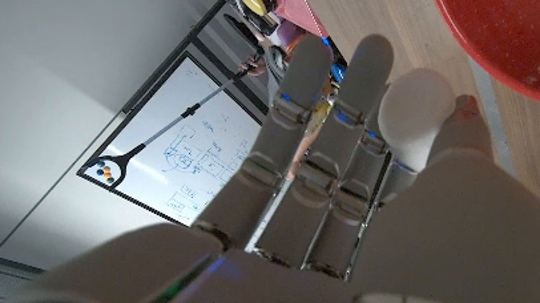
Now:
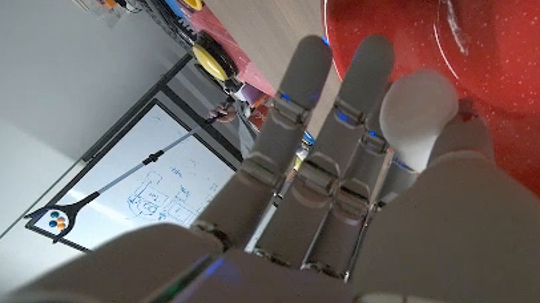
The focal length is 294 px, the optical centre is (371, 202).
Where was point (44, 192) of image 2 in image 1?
[89, 143]
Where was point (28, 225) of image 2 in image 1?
[79, 173]
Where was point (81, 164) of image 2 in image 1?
[121, 116]
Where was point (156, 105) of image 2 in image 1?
[187, 58]
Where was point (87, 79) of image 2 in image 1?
[121, 31]
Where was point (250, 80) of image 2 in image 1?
[290, 15]
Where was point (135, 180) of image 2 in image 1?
[172, 133]
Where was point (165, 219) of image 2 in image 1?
[199, 174]
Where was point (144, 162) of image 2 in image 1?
[182, 116]
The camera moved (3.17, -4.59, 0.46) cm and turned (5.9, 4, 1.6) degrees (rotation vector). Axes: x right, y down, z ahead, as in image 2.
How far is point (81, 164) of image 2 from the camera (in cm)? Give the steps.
In image 1: (121, 116)
Lens distortion: small, but non-square pixels can throw off triangulation
Estimated depth: about 145.0 cm
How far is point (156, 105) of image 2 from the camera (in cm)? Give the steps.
In image 1: (187, 58)
Lens distortion: small, but non-square pixels can throw off triangulation
Estimated depth: about 152.9 cm
